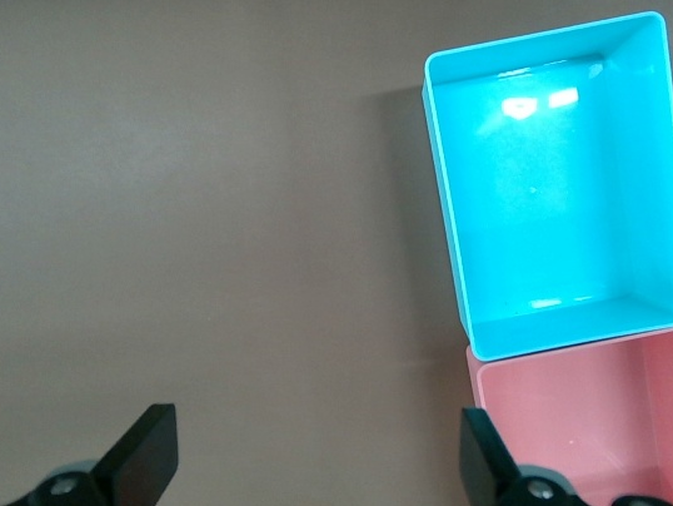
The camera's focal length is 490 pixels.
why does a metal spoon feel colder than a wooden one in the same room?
metal conducts heat away from your hand faster than wood does.

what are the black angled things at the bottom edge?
gripper fingers

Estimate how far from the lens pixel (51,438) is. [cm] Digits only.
64.6

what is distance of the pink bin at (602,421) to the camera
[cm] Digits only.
60.8

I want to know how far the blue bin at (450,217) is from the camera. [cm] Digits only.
49.4

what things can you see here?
a blue bin, a pink bin and black gripper fingers

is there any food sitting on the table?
no, there isn't

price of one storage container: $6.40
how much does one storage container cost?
one storage container costs $6.40.

